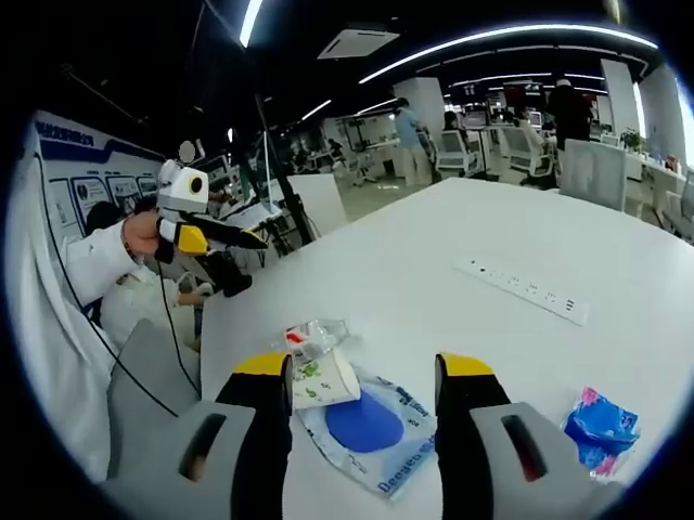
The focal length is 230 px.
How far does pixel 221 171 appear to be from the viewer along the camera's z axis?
421.3cm

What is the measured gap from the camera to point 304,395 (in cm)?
22.6

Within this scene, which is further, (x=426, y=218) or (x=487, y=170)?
(x=487, y=170)

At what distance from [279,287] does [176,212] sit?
0.361 metres

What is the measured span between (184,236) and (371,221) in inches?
25.41

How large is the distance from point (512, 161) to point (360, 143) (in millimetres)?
3805

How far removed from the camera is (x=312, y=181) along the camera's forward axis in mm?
2104

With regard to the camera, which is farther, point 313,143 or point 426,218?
point 313,143

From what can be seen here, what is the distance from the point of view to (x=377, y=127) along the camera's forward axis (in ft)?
16.655

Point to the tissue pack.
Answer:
(600, 423)

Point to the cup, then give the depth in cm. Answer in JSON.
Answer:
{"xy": [320, 381], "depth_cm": 22.9}

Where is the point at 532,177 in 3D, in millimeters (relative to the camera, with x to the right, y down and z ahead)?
(2133, -922, 2090)

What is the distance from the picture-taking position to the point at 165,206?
22.4 cm

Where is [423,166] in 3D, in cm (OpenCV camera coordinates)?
(106.5, -141.5, 347.7)

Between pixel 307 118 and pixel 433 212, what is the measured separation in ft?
16.951

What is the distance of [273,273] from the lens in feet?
2.124

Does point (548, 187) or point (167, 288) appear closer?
point (167, 288)

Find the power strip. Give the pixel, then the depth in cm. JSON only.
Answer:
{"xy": [524, 289], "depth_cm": 32.9}

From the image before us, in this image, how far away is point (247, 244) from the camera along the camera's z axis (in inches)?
11.53

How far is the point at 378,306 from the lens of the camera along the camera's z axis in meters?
0.415
